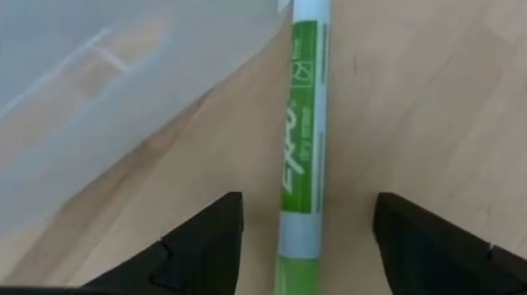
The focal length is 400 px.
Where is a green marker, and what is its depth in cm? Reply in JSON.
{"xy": [302, 164], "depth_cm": 10.8}
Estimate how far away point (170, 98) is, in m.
0.114
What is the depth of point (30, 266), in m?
0.117
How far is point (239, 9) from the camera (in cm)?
11.2
